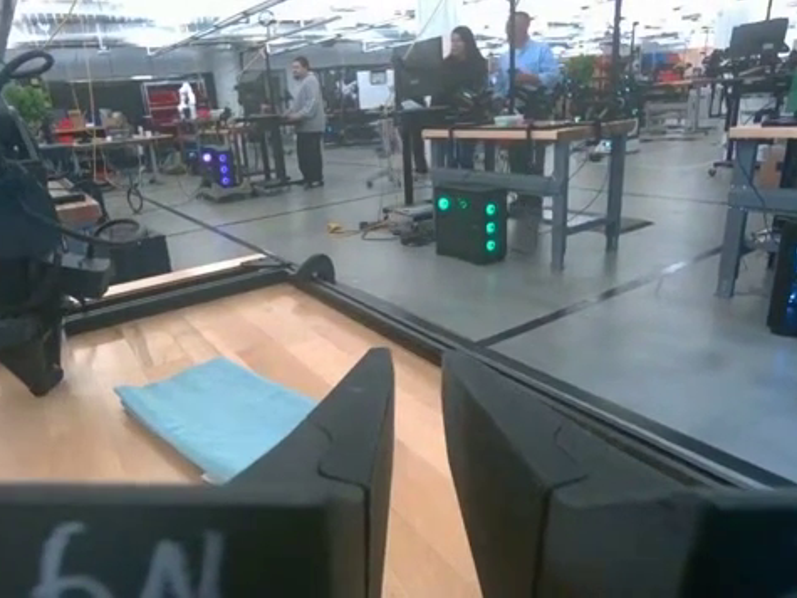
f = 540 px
<question>how far is the teal cloth at pixel <220, 412> in front of gripper along the direction its pointing
Report lengths in cm. No need to be exact. Return JSON.</question>
<answer>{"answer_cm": 30}</answer>
<question>Please state the horizontal and vertical adjustment that aligns the gripper's axis with the teal cloth at pixel <220, 412>. Report lengths in cm. No need to be exact. Return JSON. Positive means right and down.</question>
<answer>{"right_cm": -13, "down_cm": 20}</answer>
